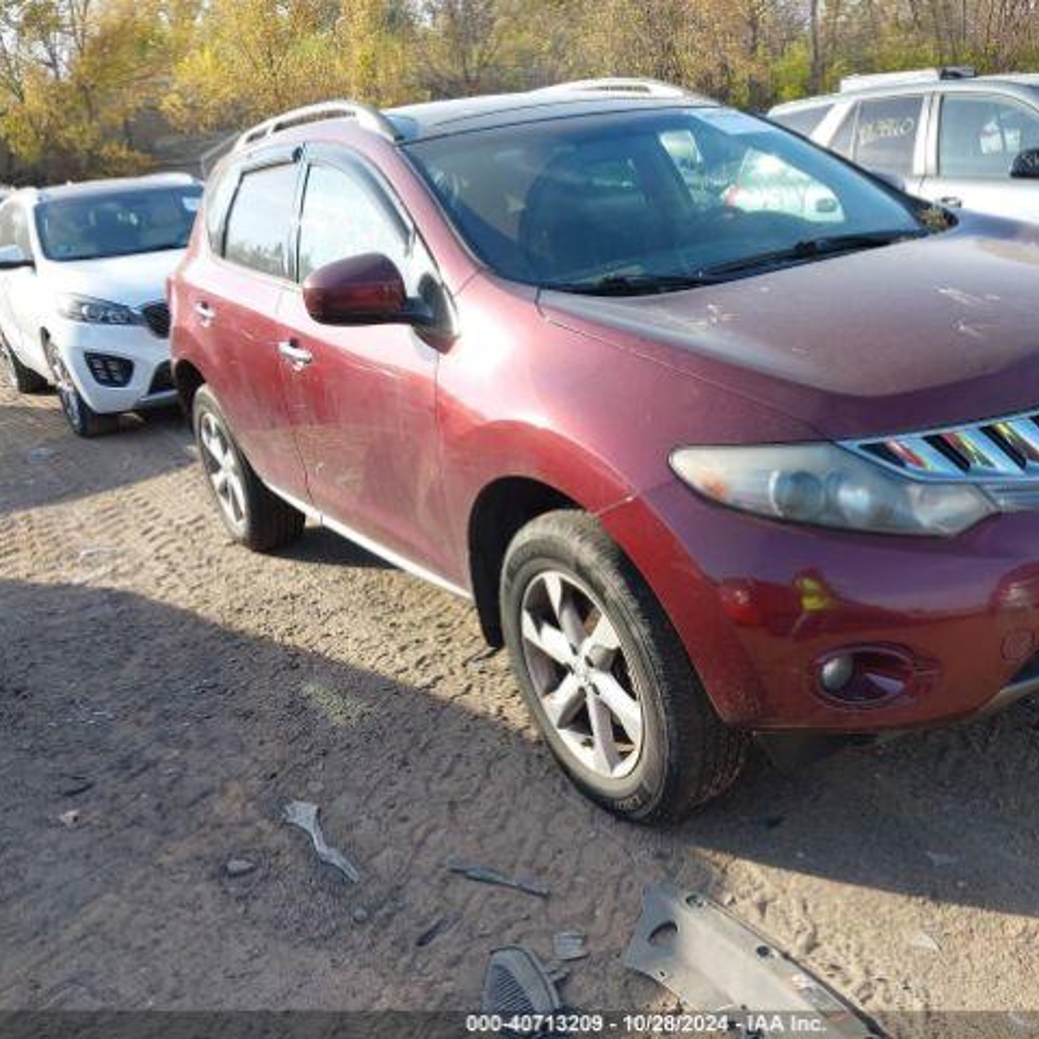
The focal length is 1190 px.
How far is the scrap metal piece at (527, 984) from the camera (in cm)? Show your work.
Opposite edges: (481, 1003), (562, 1003)
Real span: about 17.8 cm
Span in the image = 562 - 481 = 81 px
Depth = focal length * real span / span in the image = 1190 * 17.8 / 81 = 261.5 cm
